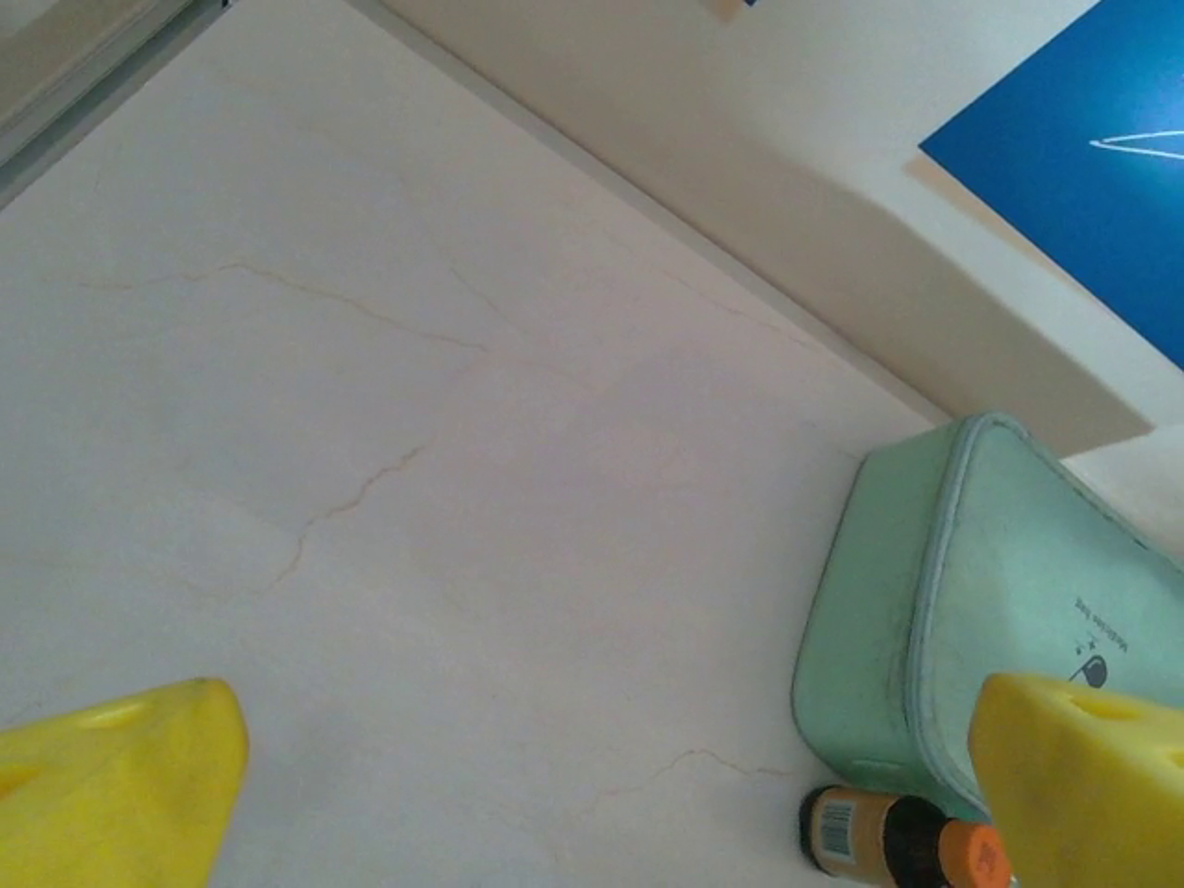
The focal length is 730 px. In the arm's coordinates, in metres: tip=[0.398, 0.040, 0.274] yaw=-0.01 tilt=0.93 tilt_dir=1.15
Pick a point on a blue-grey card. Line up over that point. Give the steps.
Blue-grey card: at (1070, 147)
Spot straight below the gripper: (322, 727)
Offset right in the image ≈ 0.320 m
Offset up in the image ≈ 0.287 m
Image right, in the arm's axes = (cos(yaw), sin(yaw)) = (cos(-0.01), sin(-0.01)) = (1.000, -0.010)
Image up, in the arm's axes = (-sin(yaw), cos(yaw)) = (0.010, 1.000)
Move = offset right × image right + offset up × image up = 0.320 × (1.000, -0.010) + 0.287 × (0.010, 1.000) = (0.323, 0.284) m
Target = tip + move = (0.398, 0.040) + (0.323, 0.284) = (0.721, 0.324) m
Length of the move = √(0.323² + 0.284²) = 0.430 m
Lined up before moving (within 0.02 m)? 0.430 ≥ 0.02, so no
